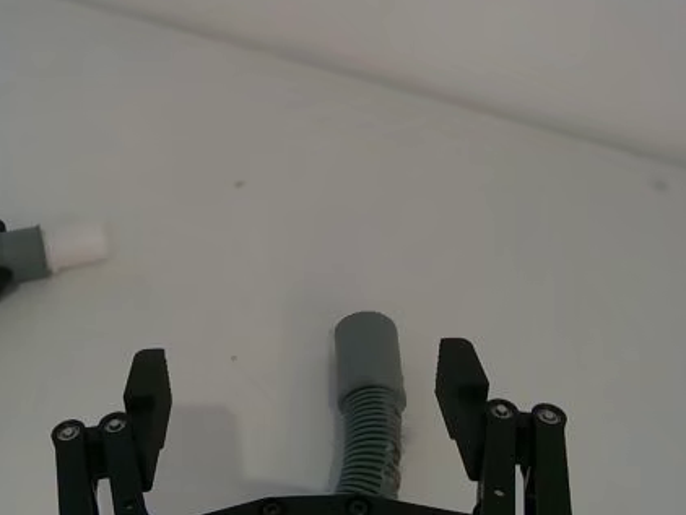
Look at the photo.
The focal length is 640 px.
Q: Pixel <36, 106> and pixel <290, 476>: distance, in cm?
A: 29.0
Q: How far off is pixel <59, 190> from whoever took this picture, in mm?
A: 345
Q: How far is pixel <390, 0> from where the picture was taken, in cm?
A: 45.2
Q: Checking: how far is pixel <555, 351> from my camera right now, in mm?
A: 328
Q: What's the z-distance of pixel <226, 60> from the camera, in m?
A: 0.456
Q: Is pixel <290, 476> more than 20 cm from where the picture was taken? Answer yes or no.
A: yes
